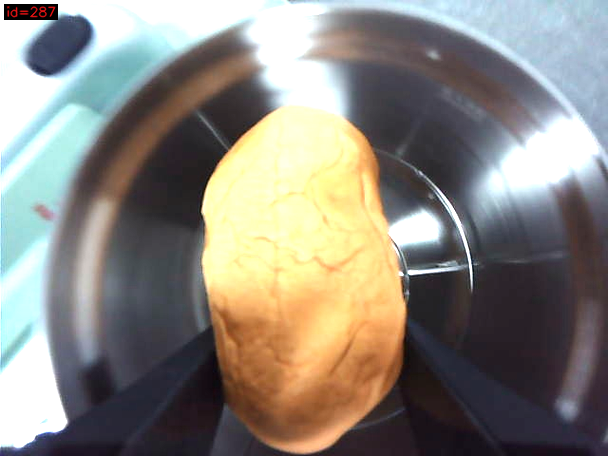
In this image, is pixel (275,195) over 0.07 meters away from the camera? Yes.
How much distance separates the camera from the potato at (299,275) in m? 0.094
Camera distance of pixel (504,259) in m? 0.152
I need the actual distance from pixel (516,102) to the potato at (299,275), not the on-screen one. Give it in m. 0.082
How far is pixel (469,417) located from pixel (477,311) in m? 0.098
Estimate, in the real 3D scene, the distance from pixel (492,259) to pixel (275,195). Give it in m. 0.096
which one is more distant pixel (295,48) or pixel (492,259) pixel (492,259)
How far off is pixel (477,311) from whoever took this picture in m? 0.165
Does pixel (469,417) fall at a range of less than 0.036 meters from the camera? No.
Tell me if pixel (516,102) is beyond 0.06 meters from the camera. Yes.
